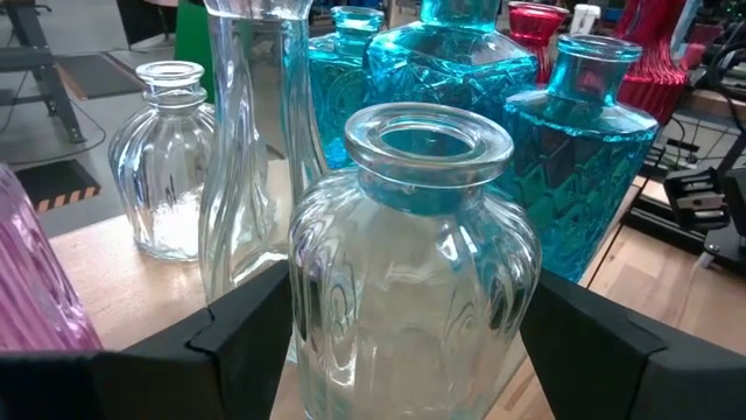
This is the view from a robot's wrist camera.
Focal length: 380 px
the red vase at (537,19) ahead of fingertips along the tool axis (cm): 16.2
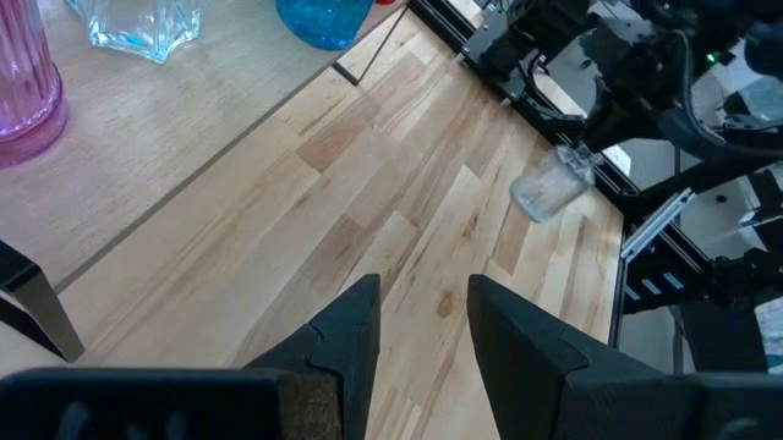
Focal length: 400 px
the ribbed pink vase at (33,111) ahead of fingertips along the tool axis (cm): 7.2
